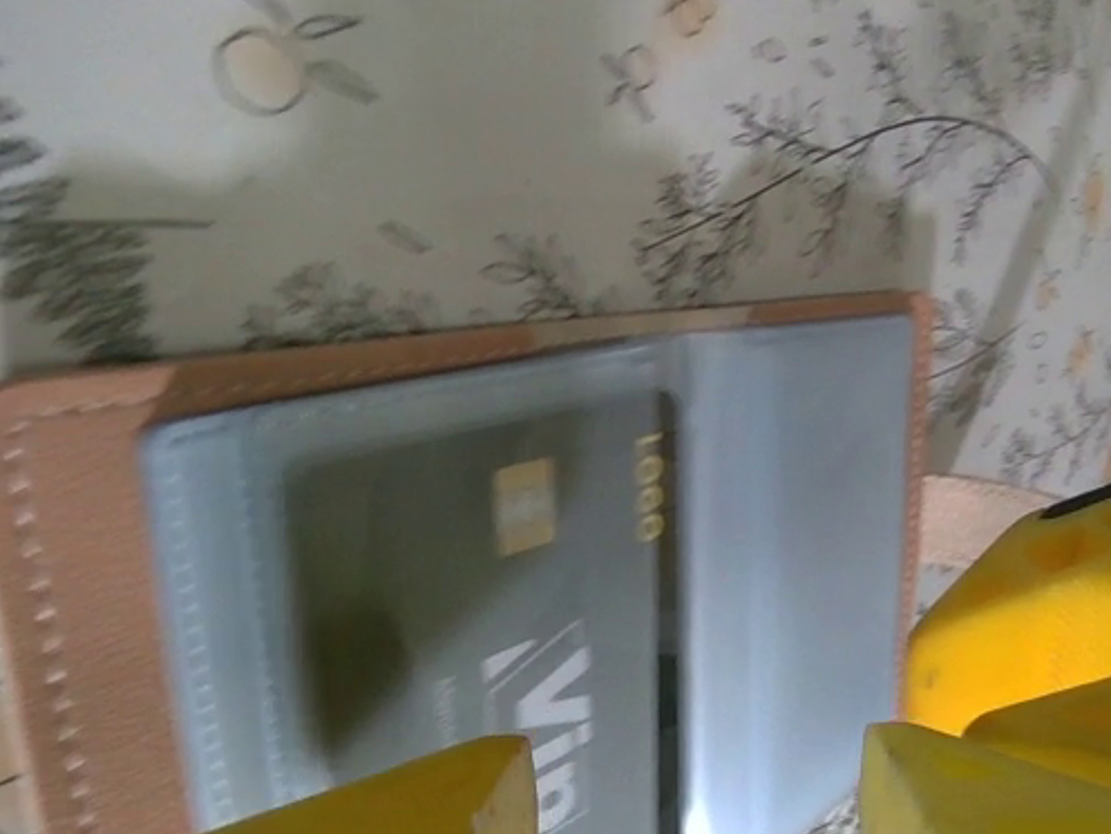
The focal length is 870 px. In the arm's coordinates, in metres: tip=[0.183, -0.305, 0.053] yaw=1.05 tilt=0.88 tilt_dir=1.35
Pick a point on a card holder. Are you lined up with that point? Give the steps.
Card holder: pixel (72, 584)
Going straight down, the gripper lands at: (514, 682)
Gap right in the picture ≈ -0.044 m
Gap up in the picture ≈ 0.025 m
Picture right, in the arm's axes = (cos(yaw), sin(yaw)) = (cos(1.05), sin(1.05)) = (0.498, 0.867)
Picture up, in the arm's axes = (-sin(yaw), cos(yaw)) = (-0.867, 0.498)
Move = gap right × picture right + gap up × picture up = -0.044 × (0.498, 0.867) + 0.025 × (-0.867, 0.498) = (-0.044, -0.026) m
New position = tip + move = (0.183, -0.305) + (-0.044, -0.026) = (0.139, -0.331) m
Distance to move = √((-0.044)² + (-0.026)²) = 0.051 m
Lined up (within 0.02 m)? 0.051 ≥ 0.02, so no
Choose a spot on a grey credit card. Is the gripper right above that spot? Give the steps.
Grey credit card: pixel (441, 584)
Going straight down, the gripper lands at: (514, 682)
Gap right in the picture ≈ -0.009 m
Gap up in the picture ≈ 0.016 m
Picture right, in the arm's axes = (cos(yaw), sin(yaw)) = (cos(1.05), sin(1.05)) = (0.498, 0.867)
Picture up, in the arm's axes = (-sin(yaw), cos(yaw)) = (-0.867, 0.498)
Move = gap right × picture right + gap up × picture up = -0.009 × (0.498, 0.867) + 0.016 × (-0.867, 0.498) = (-0.018, 0.000) m
New position = tip + move = (0.183, -0.305) + (-0.018, 0.000) = (0.165, -0.305) m
Distance to move = √((-0.018)² + 0.000²) = 0.018 m
Lined up (within 0.02 m)? 0.018 < 0.02, so yes
